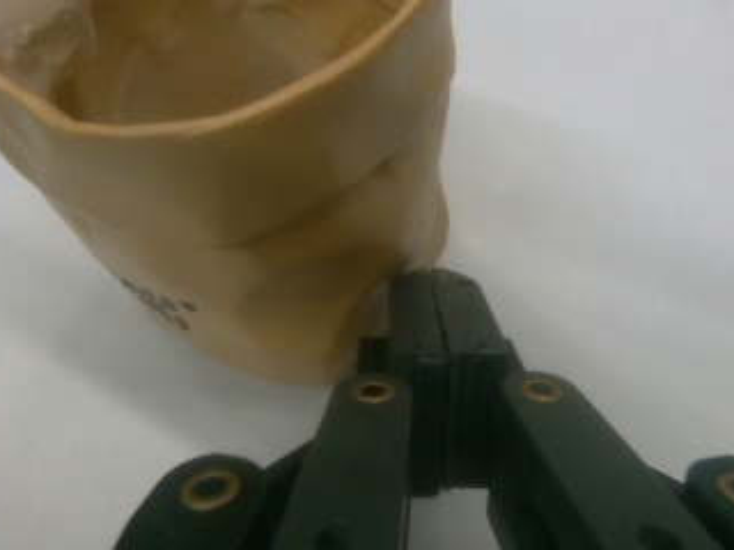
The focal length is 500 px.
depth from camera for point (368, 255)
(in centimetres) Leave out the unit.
7.9
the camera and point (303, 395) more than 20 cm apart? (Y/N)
N.
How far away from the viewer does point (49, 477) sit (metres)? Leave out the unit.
0.112
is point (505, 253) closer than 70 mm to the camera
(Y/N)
N.
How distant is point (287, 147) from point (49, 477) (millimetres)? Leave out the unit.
100
